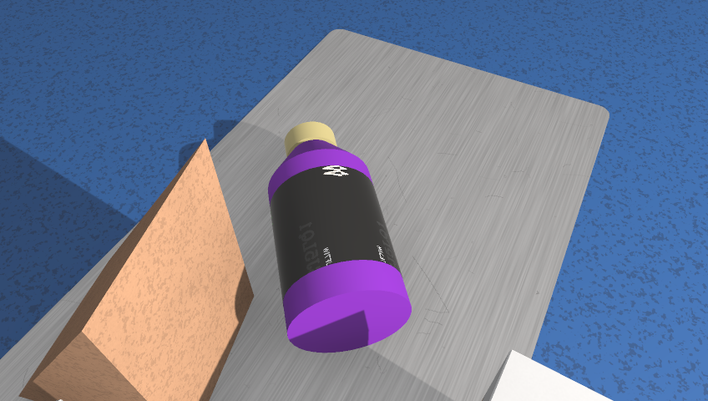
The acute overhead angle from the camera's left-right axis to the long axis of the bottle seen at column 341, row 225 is 78 degrees.
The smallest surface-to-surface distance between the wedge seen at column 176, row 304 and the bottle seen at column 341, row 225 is 15 millimeters.
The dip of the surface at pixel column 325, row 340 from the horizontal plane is 90 degrees.
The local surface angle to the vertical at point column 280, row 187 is 42 degrees.
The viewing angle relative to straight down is 40 degrees.
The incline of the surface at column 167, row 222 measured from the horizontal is 90 degrees.
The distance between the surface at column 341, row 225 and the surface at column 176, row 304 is 77 millimeters.
